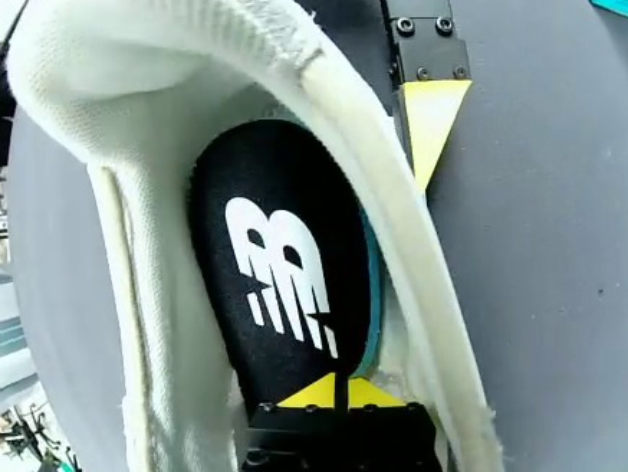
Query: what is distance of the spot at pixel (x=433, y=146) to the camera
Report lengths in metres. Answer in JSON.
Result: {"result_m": 0.081}
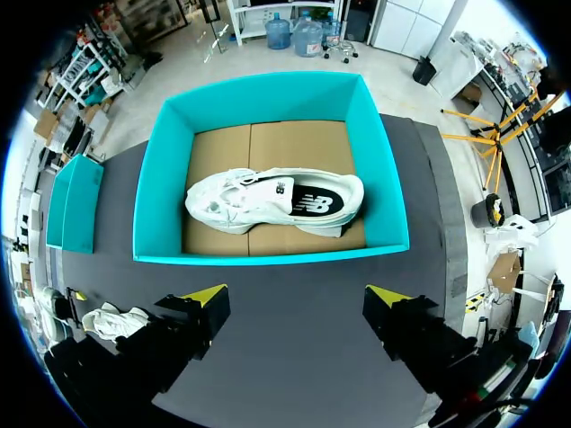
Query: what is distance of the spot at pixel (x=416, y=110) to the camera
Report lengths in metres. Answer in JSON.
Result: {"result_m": 1.280}
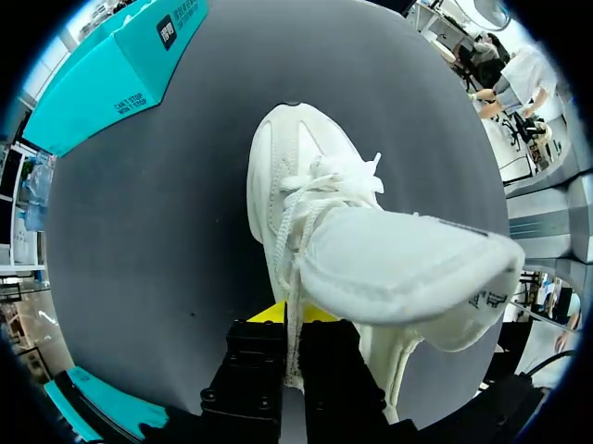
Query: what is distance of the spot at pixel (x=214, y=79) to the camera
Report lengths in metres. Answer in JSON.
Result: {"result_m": 0.189}
